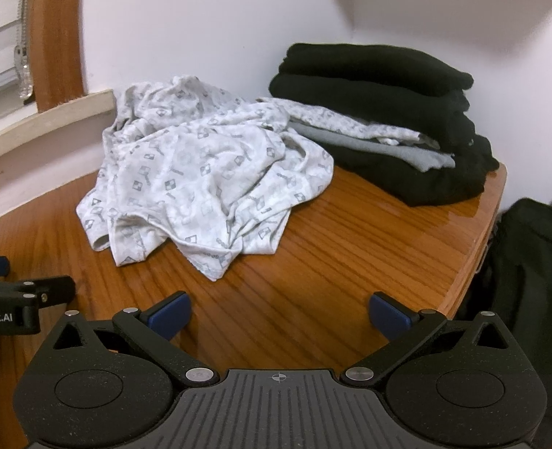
(1) Measure how far the point at <100, 317> and the wooden table @ <347, 263> are from each other.
Solution: 16 cm
(2) distance camera the point at <431, 259>
Solution: 17 cm
(3) From where this photo was taken, how far away is the point at <110, 330>?
Solution: 7 cm
